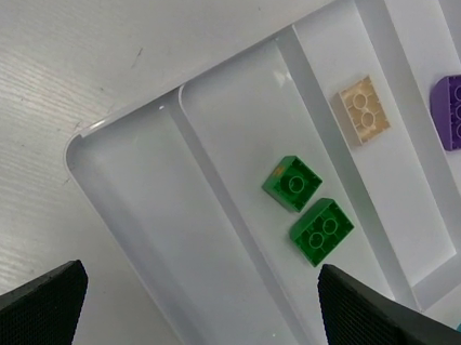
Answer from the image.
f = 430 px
**Which direction should the green lego located at (x=323, y=227) be nudged, right or left, to bring it sideways toward the purple brick located at (x=452, y=95) in the picture?**
Right.

**If the purple brick located at (x=452, y=95) were moved farther out on its current side of the gripper, which way would it go in the image, right or left?**
Right.

